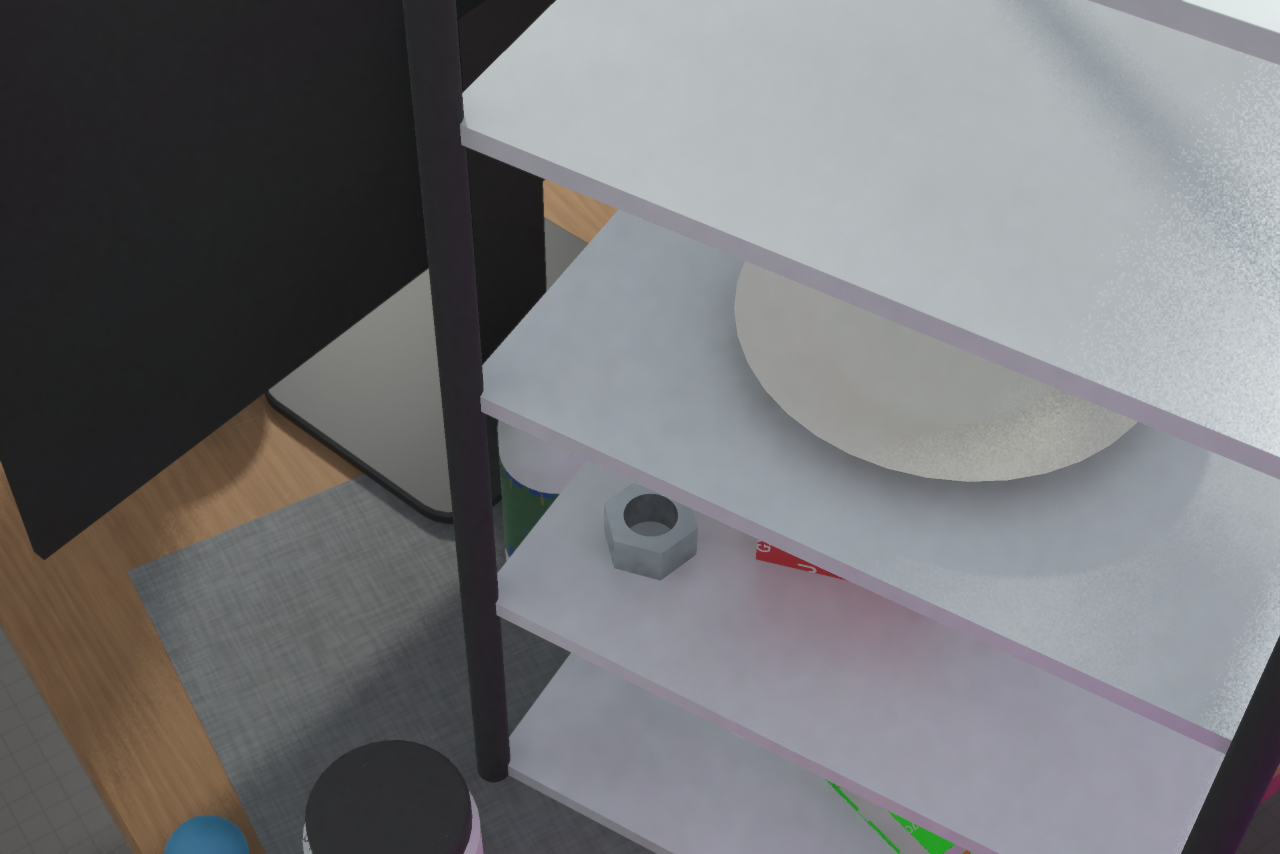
what is the distance from camera to the nut at (647,549) minus the distance to the spot at pixel (1175,333)
Report lengths in m. Tell me briefly.

The gap is 0.264 m.

which is deeper the spot at pixel (1142,56) or the spot at pixel (212,325)
Tell me briefly.

The spot at pixel (212,325), by depth.

Estimate depth: the monitor at (234,241). Report lengths in m. Tell me briefly.

0.925 m from the camera.

What's farther from the viewpoint: the spot at pixel (440,370) or the spot at pixel (522,558)? Tell me briefly.

The spot at pixel (522,558) is further.

Which one's nearer, the spot at pixel (84,850) or the spot at pixel (486,762)? Tell me briefly.

The spot at pixel (486,762) is closer.

Please determine how far apart the spot at pixel (440,370) and the spot at pixel (212,325) are. Report lengths in m. Tell me briefly.

Roughly 0.233 m.

